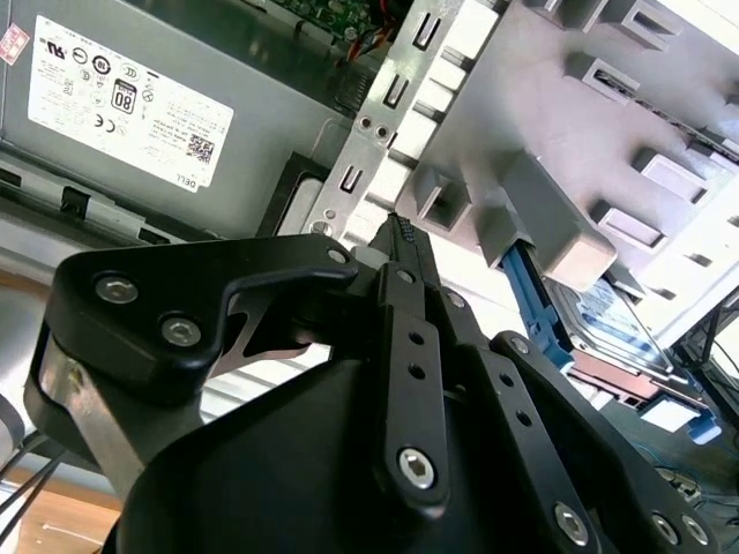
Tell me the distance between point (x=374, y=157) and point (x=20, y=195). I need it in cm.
They're about 15.4 cm apart.
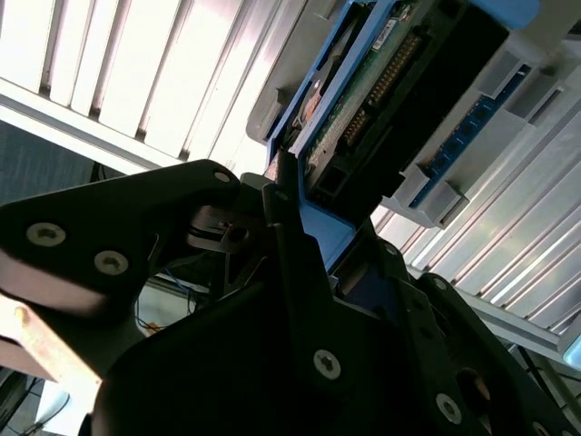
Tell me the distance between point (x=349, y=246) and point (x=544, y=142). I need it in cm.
They're about 28.4 cm apart.
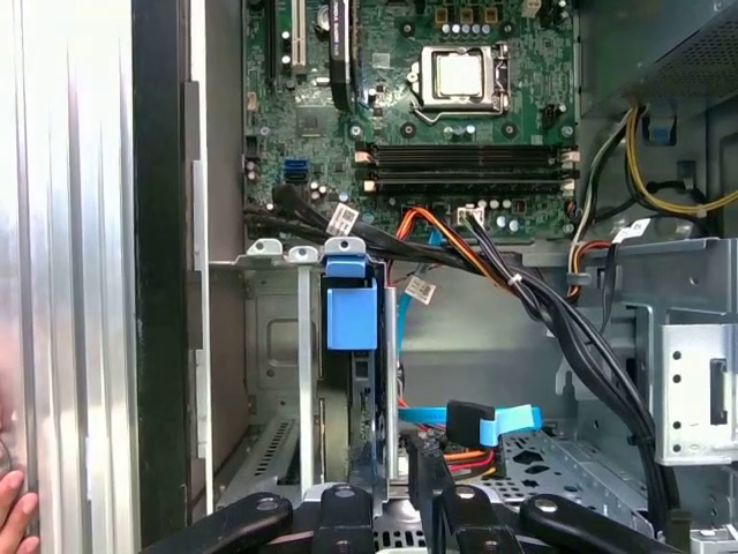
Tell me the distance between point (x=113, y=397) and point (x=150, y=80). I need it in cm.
They're about 26.8 cm apart.
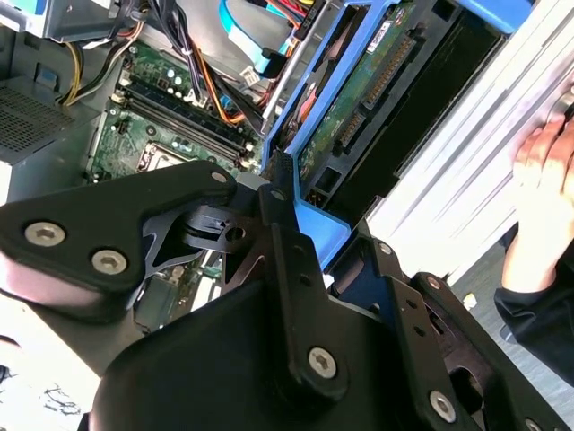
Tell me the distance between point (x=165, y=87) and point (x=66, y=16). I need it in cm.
They're about 13.6 cm apart.
